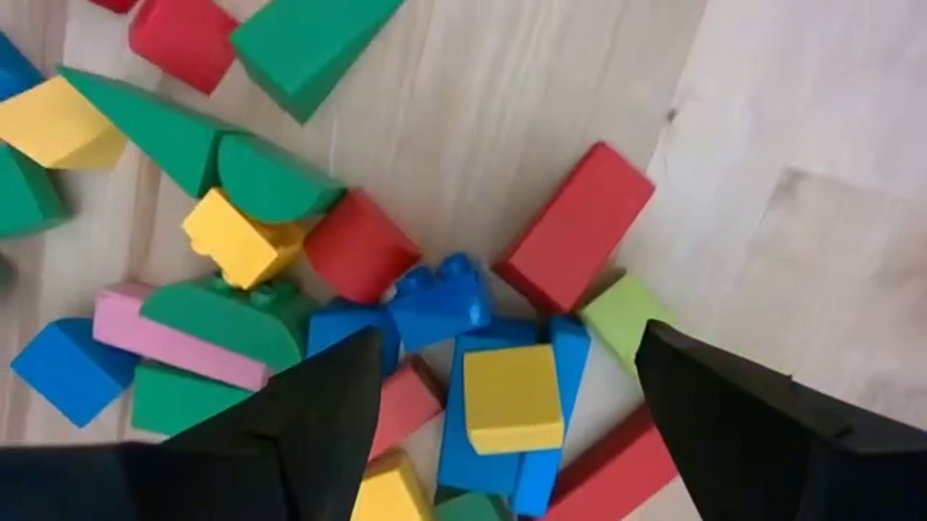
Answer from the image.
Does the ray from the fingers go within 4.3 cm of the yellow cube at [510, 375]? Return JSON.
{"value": true}
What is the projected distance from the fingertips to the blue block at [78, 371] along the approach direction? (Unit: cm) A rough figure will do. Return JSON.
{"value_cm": 6}
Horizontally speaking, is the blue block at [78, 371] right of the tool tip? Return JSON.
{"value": false}
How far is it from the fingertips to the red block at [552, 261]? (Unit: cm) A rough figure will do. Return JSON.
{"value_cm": 6}
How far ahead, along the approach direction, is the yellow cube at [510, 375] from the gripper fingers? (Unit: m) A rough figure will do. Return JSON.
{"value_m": 0.03}
